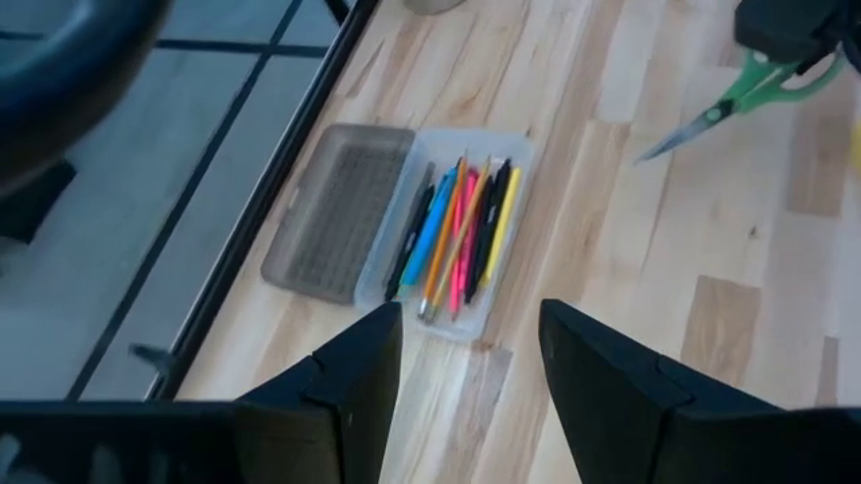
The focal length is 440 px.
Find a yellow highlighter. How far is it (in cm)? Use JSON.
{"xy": [515, 172], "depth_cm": 46.1}
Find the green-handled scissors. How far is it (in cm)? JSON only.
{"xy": [758, 89], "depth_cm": 36.2}
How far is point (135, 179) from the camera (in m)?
2.163
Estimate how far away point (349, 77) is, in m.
0.621
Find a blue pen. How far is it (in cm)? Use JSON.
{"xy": [432, 227], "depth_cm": 45.9}
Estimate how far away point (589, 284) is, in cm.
40.3
